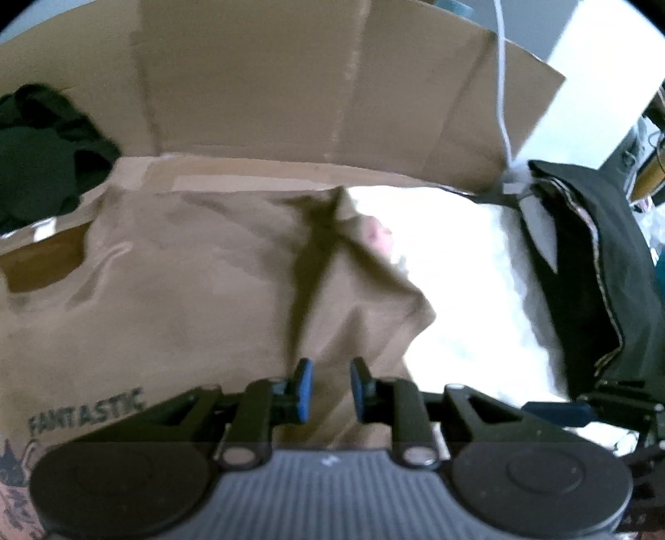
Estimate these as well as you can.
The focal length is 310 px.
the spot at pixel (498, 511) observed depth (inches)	1.5
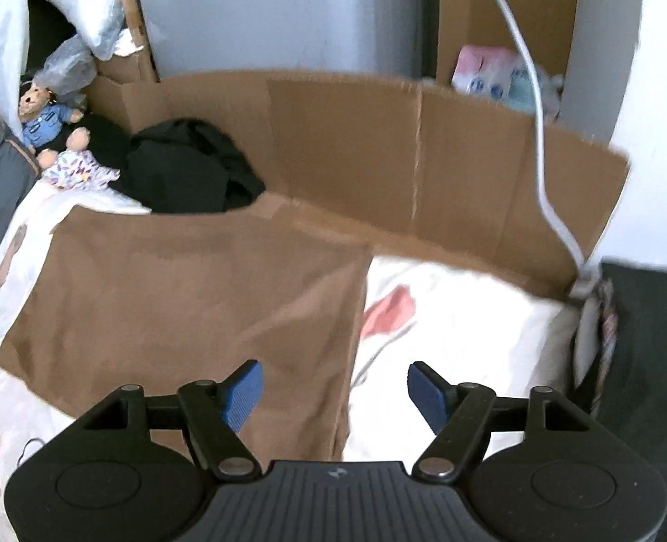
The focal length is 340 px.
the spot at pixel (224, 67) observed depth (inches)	19.1
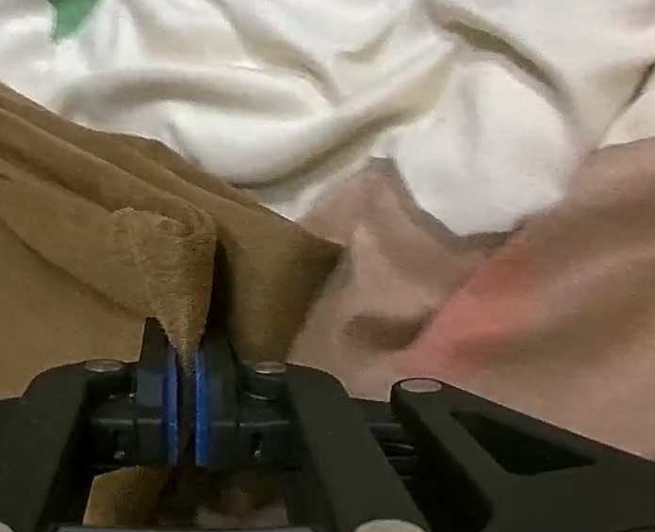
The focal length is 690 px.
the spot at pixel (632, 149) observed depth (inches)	4.6
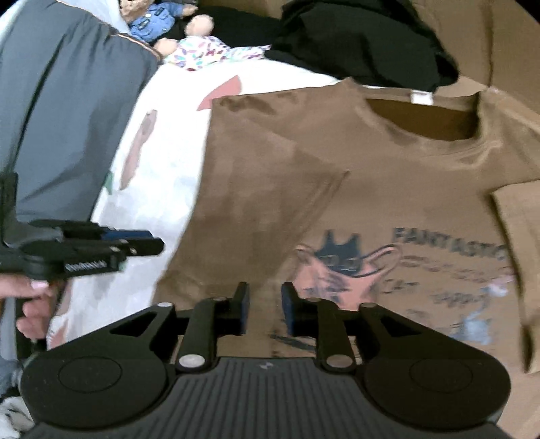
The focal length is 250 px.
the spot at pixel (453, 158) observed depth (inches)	7.9
